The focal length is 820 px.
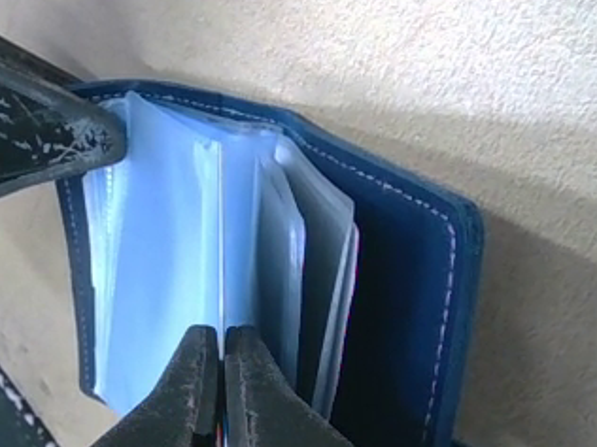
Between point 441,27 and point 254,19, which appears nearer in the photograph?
point 441,27

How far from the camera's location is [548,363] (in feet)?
0.489

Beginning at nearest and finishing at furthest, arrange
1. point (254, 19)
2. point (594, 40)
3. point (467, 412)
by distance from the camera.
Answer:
point (594, 40) < point (467, 412) < point (254, 19)

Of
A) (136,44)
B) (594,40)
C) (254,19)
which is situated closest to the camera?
(594,40)

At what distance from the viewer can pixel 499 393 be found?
0.517 ft

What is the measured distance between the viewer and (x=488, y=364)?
15.8 cm

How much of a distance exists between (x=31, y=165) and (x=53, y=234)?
0.075m

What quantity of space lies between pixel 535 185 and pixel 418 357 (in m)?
0.036

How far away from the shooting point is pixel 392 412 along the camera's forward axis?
151 mm

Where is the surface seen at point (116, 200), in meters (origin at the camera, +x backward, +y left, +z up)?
(-0.217, 0.049, 0.006)

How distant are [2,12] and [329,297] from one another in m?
0.192

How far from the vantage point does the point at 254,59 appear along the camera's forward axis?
0.191 metres

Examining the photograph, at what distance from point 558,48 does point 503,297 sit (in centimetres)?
4.5

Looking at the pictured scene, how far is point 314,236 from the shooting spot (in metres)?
0.147

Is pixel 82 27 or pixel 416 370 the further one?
pixel 82 27

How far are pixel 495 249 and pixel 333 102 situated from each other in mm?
47

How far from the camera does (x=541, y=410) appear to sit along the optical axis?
152 mm

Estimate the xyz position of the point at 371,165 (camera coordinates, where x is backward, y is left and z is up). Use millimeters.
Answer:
(-151, -13, 10)

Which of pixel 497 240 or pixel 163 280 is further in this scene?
pixel 163 280

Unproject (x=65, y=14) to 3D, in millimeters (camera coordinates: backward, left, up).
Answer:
(-248, 72, 64)

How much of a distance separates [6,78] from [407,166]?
0.332 feet

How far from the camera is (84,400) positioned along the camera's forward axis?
286mm

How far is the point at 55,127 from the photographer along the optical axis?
8.13 inches
